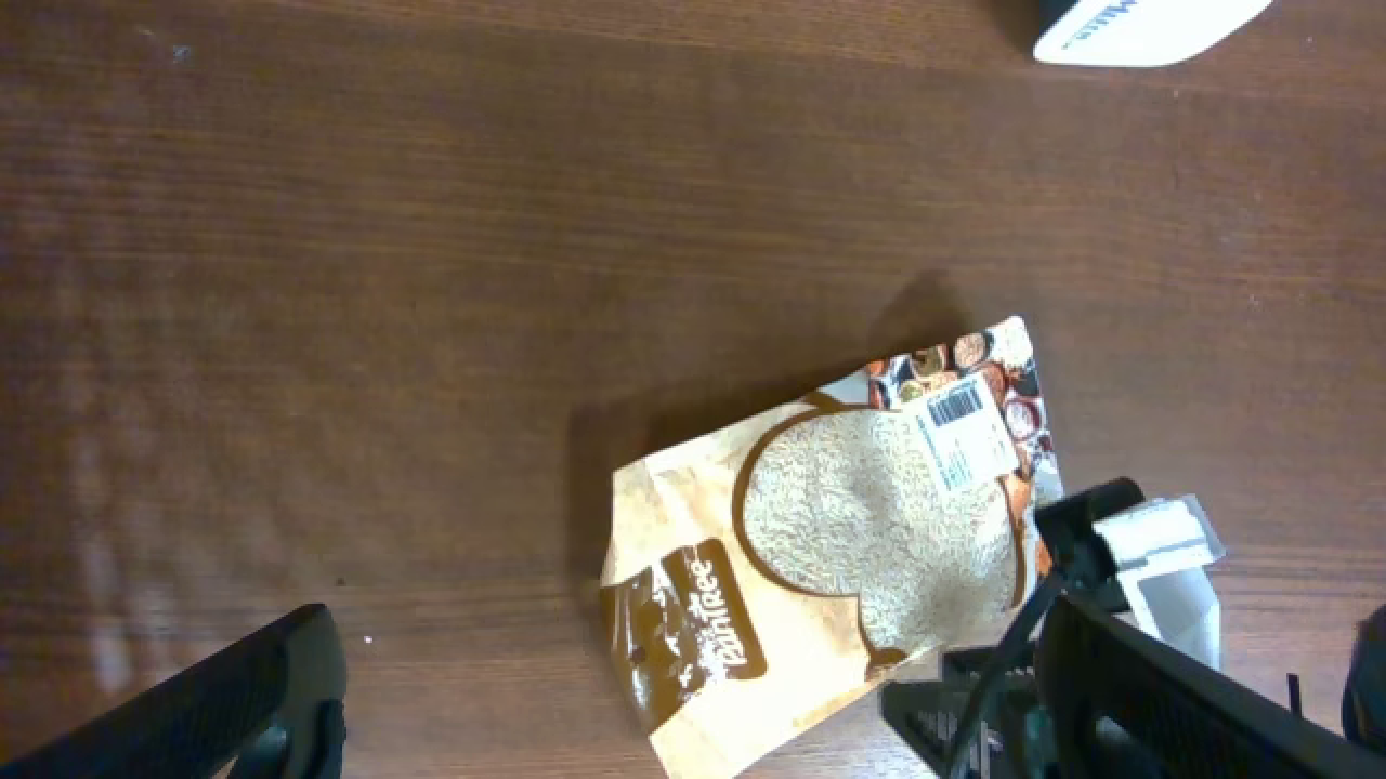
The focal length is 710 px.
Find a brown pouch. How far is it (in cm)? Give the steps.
Location: (748, 652)
Opposite edges: (611, 648), (1055, 463)
Apparent span = sqrt((1055 - 611)^2 + (648 - 463)^2) = 481 px
True span: about 22.7 cm
Depth = focal length * true span / apparent span = 710 * 22.7 / 481 = 33.5 cm
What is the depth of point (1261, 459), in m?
0.38
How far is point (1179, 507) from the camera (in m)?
0.23
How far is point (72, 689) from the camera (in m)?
0.29
